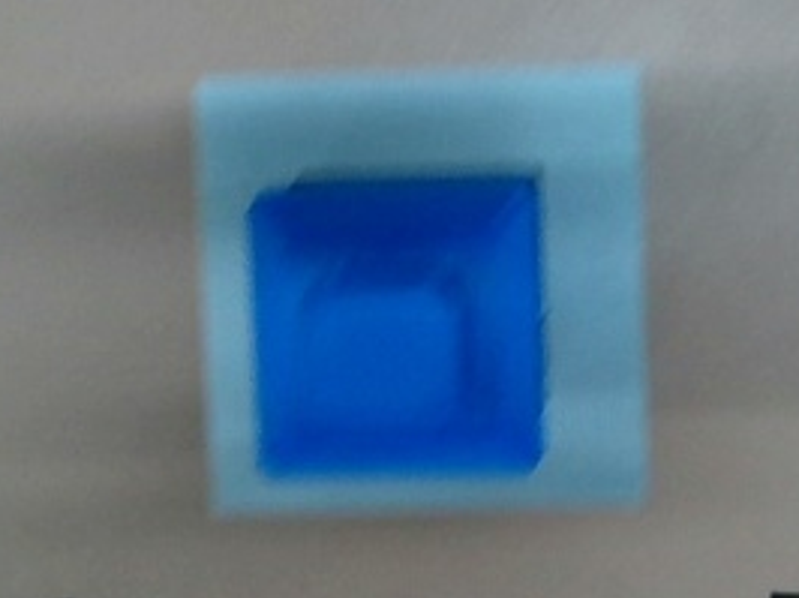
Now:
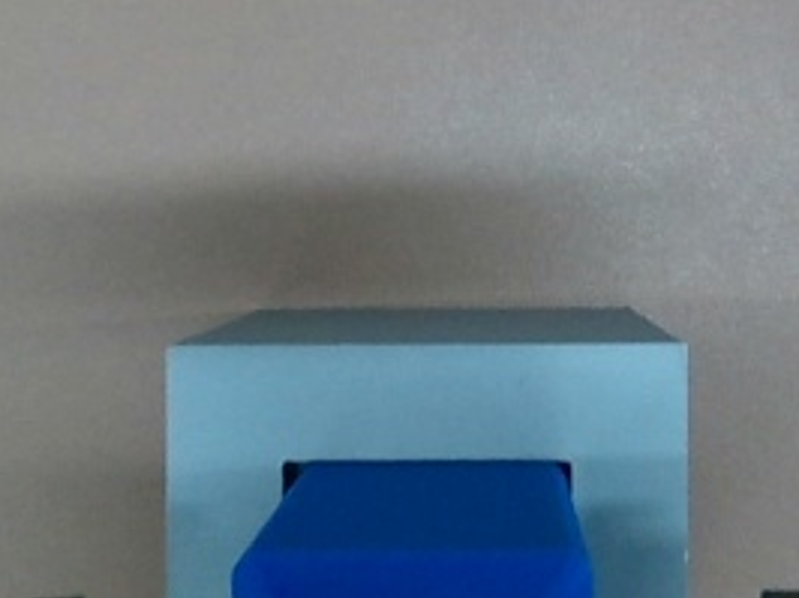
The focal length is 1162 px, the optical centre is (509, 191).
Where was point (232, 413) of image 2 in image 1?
[248, 146]
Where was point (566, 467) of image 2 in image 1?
[532, 181]
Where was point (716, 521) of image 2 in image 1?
[683, 276]
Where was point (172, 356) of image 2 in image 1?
[196, 99]
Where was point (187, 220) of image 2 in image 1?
[208, 19]
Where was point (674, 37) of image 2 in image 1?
out of view
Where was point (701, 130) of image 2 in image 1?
out of view
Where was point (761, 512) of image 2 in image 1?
[723, 268]
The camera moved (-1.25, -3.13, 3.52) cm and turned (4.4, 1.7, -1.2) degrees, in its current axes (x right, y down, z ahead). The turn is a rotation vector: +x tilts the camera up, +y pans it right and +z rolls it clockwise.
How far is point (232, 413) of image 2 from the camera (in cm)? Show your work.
In image 1: (248, 146)
Lens distortion: small
With the camera's turn undone = (248, 146) rotated by (-4.4, -1.7, 1.2) degrees = (212, 229)
Parallax in y = 229 - 413 = -184 px
Pixels from centre = 229 - 191 = 38 px
Depth = (focal length * move down - pixels from centre * move ahead) / parallax = (1162 * (-3.13) - 38 * 3.52) / (-184) = (-3637.06 - 133.76) / (-184) = -3770.82 / (-184) = 20.5 cm
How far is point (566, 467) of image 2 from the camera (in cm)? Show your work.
In image 1: (532, 181)
Lens distortion: small
With the camera's turn undone = (532, 181) rotated by (-4.4, -1.7, 1.2) degrees = (497, 270)
Parallax in y = 270 - 467 = -197 px
Pixels from centre = 270 - 191 = 79 px
Depth = (focal length * move down - pixels from centre * move ahead) / parallax = (1162 * (-3.13) - 79 * 3.52) / (-197) = (-3637.06 - 278.08) / (-197) = -3915.14 / (-197) = 19.9 cm
